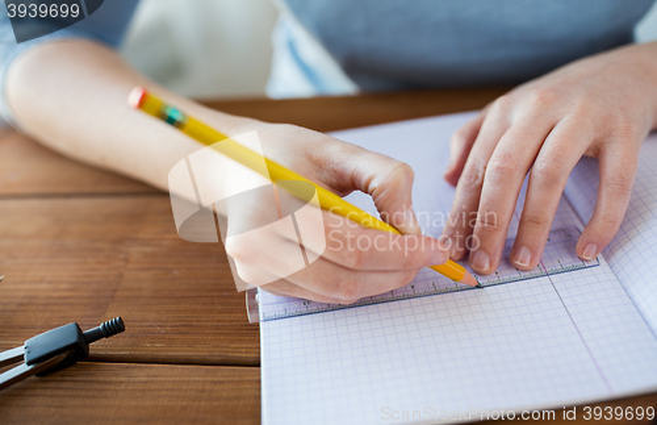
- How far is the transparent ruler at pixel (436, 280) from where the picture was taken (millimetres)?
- 233 millimetres.
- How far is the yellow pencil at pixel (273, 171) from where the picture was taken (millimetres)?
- 195 millimetres.
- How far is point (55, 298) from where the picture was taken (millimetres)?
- 248 millimetres.
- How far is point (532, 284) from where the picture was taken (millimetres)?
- 224 millimetres.
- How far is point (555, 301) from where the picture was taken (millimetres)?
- 217 millimetres.
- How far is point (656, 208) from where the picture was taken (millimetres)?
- 236 millimetres.
